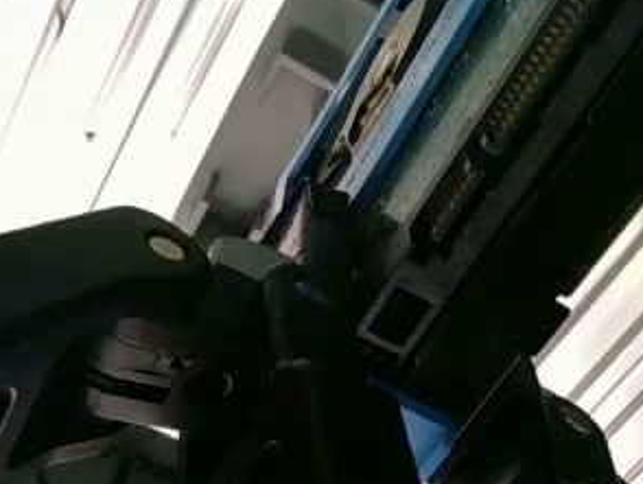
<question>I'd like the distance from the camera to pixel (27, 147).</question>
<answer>52.9 cm</answer>
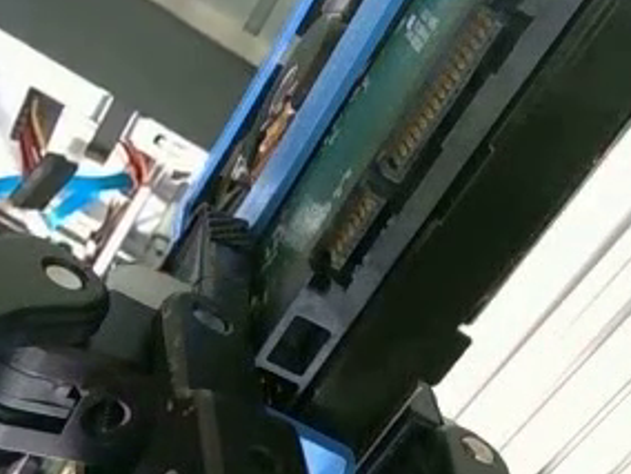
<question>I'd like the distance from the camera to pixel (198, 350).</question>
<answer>10.7 cm</answer>
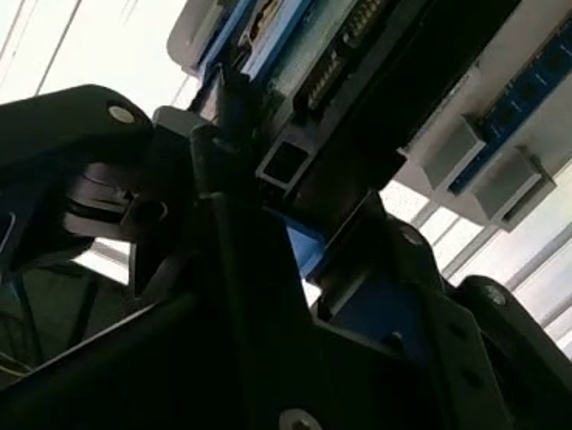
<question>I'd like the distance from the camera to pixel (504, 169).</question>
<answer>33.0 cm</answer>
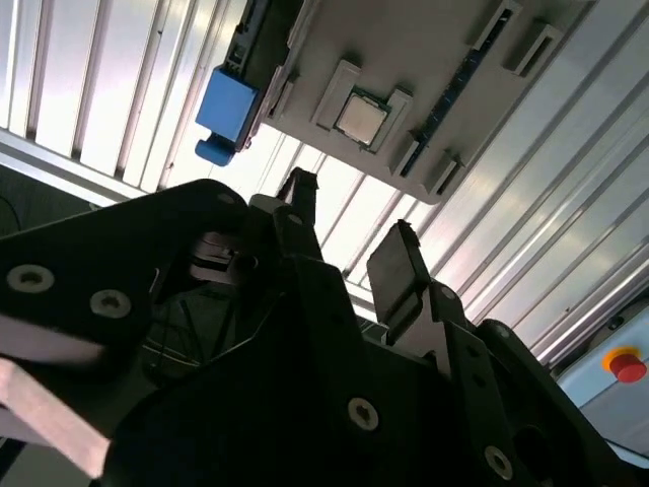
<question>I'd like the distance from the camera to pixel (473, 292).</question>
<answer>43.0 cm</answer>
